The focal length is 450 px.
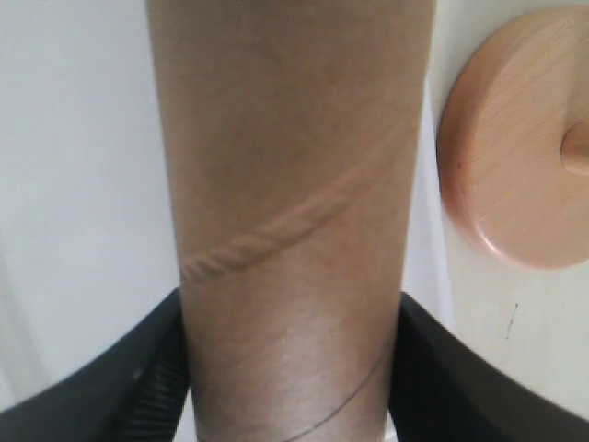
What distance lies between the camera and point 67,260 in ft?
0.598

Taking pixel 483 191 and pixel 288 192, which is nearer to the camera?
pixel 288 192

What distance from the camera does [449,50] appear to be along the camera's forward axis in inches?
8.61

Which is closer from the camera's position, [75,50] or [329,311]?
[329,311]

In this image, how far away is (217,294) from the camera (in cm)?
8.6

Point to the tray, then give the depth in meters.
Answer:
[84,184], 0.179 meters

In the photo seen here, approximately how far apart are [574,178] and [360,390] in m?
0.193

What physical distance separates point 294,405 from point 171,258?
120 mm

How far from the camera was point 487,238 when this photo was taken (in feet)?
0.727

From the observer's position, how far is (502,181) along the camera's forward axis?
217 millimetres

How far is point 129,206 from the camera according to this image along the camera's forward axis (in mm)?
187

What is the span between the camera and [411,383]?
94mm

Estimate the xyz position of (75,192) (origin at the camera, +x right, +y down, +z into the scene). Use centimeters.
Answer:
(-8.5, -0.4, 17.9)

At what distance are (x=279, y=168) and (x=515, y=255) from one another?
0.641 ft

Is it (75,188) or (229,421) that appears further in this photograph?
(75,188)

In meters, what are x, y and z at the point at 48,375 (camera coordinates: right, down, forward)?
(-0.101, 0.071, 0.188)

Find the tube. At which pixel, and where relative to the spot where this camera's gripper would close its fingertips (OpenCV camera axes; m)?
(291,184), offset (0.000, -0.035, -0.045)

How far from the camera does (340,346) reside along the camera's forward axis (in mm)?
90

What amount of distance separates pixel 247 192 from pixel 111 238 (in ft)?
0.430
